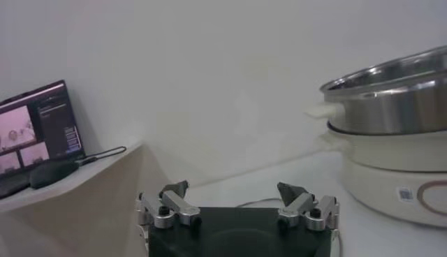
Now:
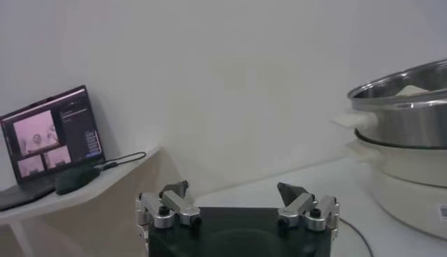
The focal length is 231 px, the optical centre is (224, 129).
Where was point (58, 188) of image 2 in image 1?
[33, 182]
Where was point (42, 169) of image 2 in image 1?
[18, 166]
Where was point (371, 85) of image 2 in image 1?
[343, 80]
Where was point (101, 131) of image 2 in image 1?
[81, 127]
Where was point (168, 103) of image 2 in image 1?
[150, 98]
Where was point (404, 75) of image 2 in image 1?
[372, 71]
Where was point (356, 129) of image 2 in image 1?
[328, 121]
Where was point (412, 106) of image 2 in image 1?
[375, 95]
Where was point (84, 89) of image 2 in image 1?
[63, 84]
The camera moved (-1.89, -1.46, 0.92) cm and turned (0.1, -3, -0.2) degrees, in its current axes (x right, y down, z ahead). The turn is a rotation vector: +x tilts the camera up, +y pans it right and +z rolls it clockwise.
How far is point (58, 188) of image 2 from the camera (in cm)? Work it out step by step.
Match in image 1: (33, 182)
Lens distortion: small
Corrected for the turn = (33, 182) rotated by (-0.1, 3, 0.2) degrees = (52, 180)
Parallax in y = 180 - 188 = -8 px, too small to triangulate
Estimated depth ≈ 47.1 cm
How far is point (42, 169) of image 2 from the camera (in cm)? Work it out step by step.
Match in image 1: (18, 166)
Lens distortion: small
Corrected for the turn = (18, 166) rotated by (-0.1, 3, 0.2) degrees = (39, 164)
Parallax in y = 164 - 169 = -5 px, too small to triangulate
Estimated depth ≈ 77.2 cm
